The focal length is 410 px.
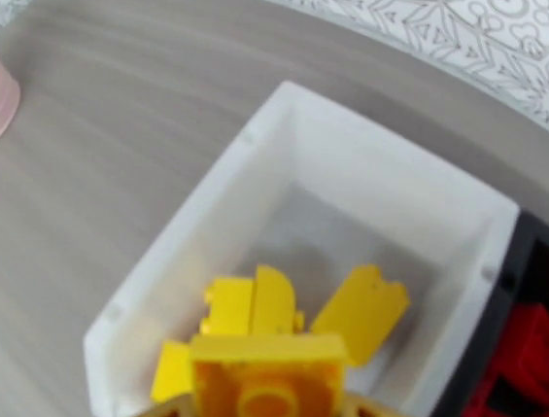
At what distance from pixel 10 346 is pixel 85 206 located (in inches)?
4.36

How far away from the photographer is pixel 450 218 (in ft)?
0.565

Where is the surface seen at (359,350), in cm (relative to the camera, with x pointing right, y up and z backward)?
(3.8, -6.4, -17.3)

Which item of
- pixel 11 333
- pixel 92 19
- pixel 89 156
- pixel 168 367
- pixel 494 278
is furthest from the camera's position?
pixel 92 19

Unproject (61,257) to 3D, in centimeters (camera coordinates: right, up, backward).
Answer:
(-13.8, -3.1, -23.6)

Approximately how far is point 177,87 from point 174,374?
201 mm

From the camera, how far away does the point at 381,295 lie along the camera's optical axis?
0.183m

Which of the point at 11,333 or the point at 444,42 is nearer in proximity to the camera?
the point at 11,333

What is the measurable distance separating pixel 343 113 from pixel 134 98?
0.180 meters

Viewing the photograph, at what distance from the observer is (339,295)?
0.605 feet

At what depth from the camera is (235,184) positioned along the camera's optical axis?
6.66 inches

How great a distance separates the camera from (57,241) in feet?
0.788

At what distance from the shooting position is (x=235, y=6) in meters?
0.321

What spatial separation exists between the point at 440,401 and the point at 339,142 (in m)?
0.118

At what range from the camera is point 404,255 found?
0.219 meters

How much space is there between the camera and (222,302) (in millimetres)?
187

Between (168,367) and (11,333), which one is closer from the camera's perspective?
(168,367)

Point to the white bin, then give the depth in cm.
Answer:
(177,272), 16.3 cm
